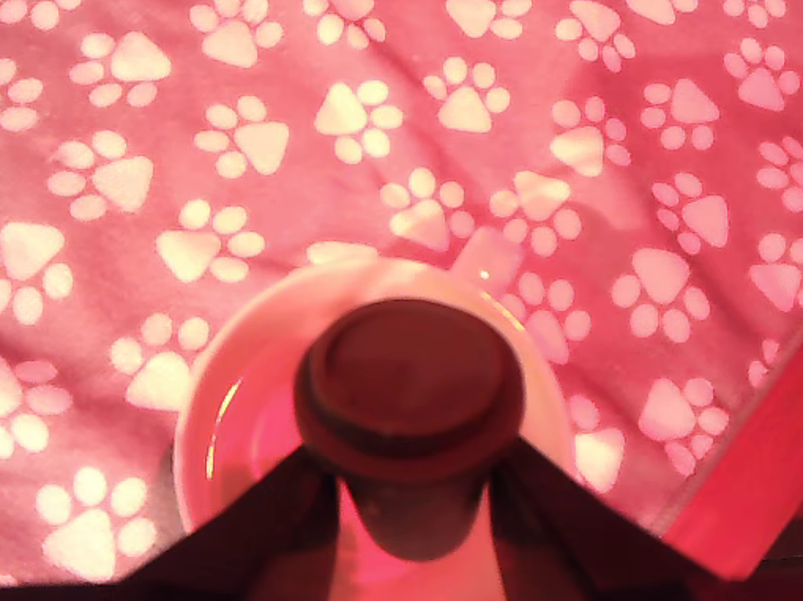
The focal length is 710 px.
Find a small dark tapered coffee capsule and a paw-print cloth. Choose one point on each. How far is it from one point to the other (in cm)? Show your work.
Small dark tapered coffee capsule: pixel (410, 388), depth ≈ 10.2 cm
Paw-print cloth: pixel (150, 106), depth ≈ 24.9 cm
Gap across the image ≈ 11.5 cm
Depth gap = 24.9 − 10.2 = 14.7 cm
Total distance = √(gap across the image² + depth gap²) = √(11.5² + 14.7²) = 18.7 cm
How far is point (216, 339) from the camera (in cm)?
14.8
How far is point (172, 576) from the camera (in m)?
0.077
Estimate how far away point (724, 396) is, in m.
0.243
